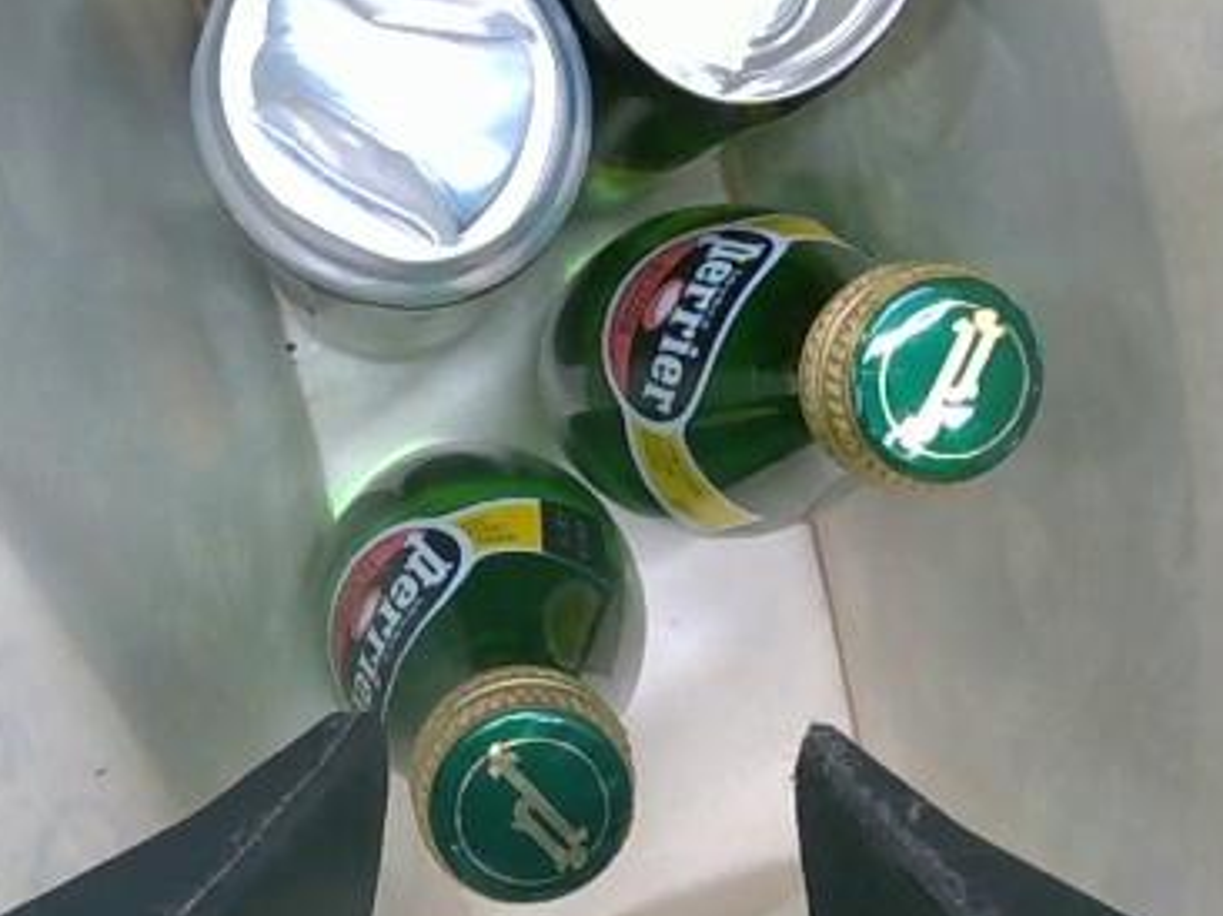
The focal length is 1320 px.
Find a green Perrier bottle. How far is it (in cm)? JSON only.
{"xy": [740, 369], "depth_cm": 20.0}
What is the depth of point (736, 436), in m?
0.207
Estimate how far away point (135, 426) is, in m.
0.232
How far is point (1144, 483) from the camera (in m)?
0.205
